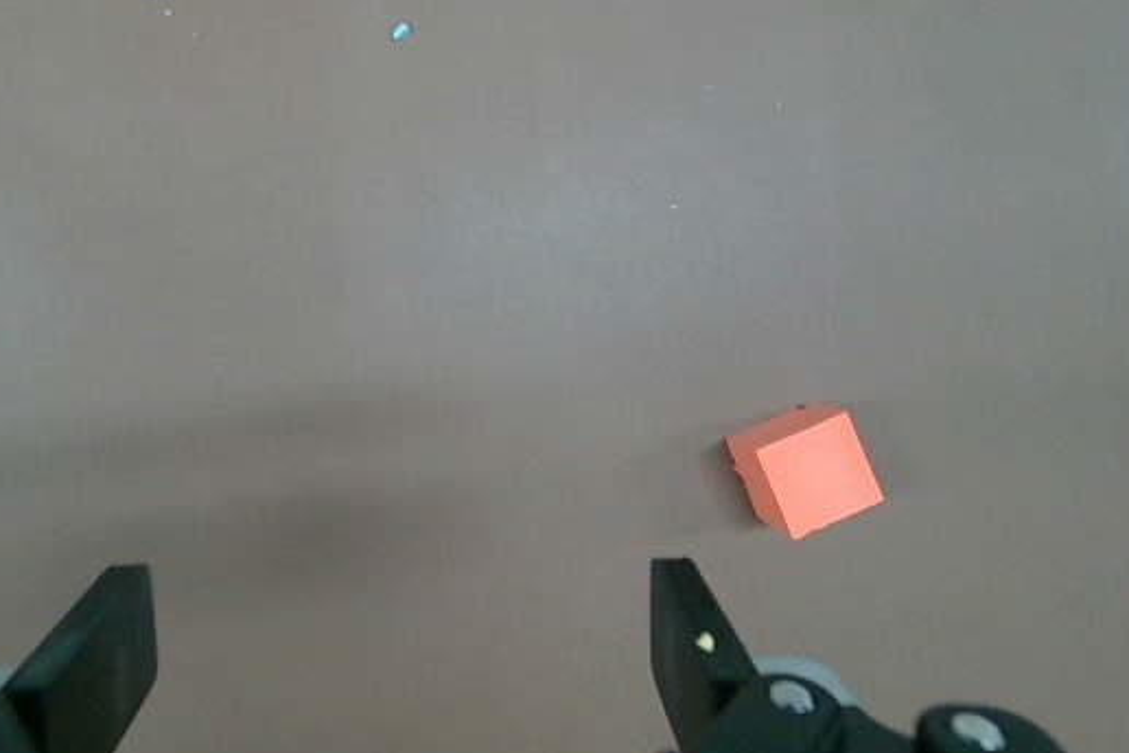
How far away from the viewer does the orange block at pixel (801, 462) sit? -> 51 centimeters
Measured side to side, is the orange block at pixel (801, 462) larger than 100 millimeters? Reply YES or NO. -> NO
